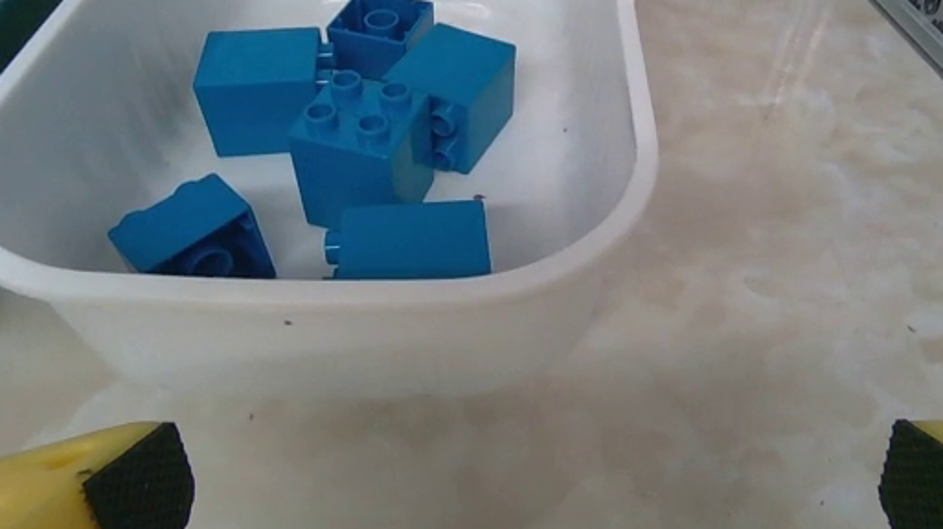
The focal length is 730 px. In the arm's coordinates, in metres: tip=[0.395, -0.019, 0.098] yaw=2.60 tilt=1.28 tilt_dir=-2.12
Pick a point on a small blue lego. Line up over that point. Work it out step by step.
Small blue lego: at (423, 241)
Where the gripper would land: below the image
Offset right in the image: about -0.028 m
Offset up in the image: about 0.085 m
Image right, in the arm's axes = (cos(yaw), sin(yaw)) = (cos(2.60), sin(2.60)) = (-0.857, 0.516)
Image up, in the arm's axes = (-sin(yaw), cos(yaw)) = (-0.516, -0.857)
Move = offset right * image right + offset up * image up = -0.028 * (-0.857, 0.516) + 0.085 * (-0.516, -0.857) = (-0.020, -0.087) m
Goal = tip + move = (0.395, -0.019) + (-0.020, -0.087) = (0.375, -0.106) m
Distance to move = sqrt((-0.020)^2 + (-0.087)^2) = 0.089 m
Already lined up (within 0.02 m)? 0.089 >= 0.02, so no
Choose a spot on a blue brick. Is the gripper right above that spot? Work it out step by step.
Blue brick: at (359, 146)
Where the gripper would land: below the image
Offset right in the image: about -0.049 m
Offset up in the image: about 0.114 m
Image right, in the arm's axes = (cos(yaw), sin(yaw)) = (cos(2.60), sin(2.60)) = (-0.857, 0.516)
Image up, in the arm's axes = (-sin(yaw), cos(yaw)) = (-0.516, -0.857)
Move = offset right * image right + offset up * image up = -0.049 * (-0.857, 0.516) + 0.114 * (-0.516, -0.857) = (-0.017, -0.123) m
Goal = tip + move = (0.395, -0.019) + (-0.017, -0.123) = (0.378, -0.142) m
Distance to move = sqrt((-0.017)^2 + (-0.123)^2) = 0.124 m
Lined up (within 0.02 m)? 0.124 >= 0.02, so no
